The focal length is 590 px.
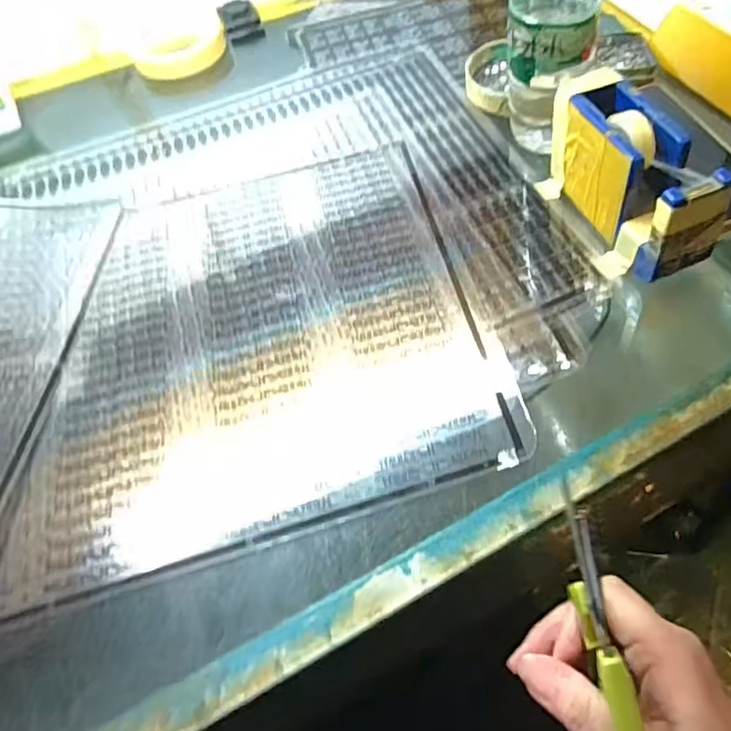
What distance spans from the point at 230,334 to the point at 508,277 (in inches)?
7.49

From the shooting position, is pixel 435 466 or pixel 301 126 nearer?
pixel 435 466

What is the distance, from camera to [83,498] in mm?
369

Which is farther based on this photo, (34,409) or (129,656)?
(34,409)

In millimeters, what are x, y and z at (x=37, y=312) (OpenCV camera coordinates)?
(-222, -42, 450)

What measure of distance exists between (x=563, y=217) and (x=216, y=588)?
12.54 inches

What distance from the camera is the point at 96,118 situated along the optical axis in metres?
0.680

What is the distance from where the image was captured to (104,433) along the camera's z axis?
0.389 meters

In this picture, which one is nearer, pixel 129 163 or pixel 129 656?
pixel 129 656

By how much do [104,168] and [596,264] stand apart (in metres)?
0.426

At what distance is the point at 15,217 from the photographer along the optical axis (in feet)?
1.695

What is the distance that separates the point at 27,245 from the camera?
495 mm

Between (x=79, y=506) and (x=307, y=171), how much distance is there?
0.935 feet

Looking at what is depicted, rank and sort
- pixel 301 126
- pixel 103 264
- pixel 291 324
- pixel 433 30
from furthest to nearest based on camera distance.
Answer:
pixel 433 30 > pixel 301 126 > pixel 103 264 > pixel 291 324

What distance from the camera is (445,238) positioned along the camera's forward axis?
1.368 feet

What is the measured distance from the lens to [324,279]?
16.48 inches

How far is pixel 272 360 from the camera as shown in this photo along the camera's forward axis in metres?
0.393

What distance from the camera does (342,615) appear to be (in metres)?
0.313

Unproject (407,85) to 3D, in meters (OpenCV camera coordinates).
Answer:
(0.041, -0.267, 0.525)

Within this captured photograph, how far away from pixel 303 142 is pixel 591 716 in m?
0.449

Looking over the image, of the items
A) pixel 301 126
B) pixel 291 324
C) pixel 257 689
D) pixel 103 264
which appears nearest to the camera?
pixel 257 689

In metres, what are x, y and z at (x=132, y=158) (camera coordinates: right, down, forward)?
(-0.201, -0.188, 0.541)

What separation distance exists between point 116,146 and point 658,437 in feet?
1.699
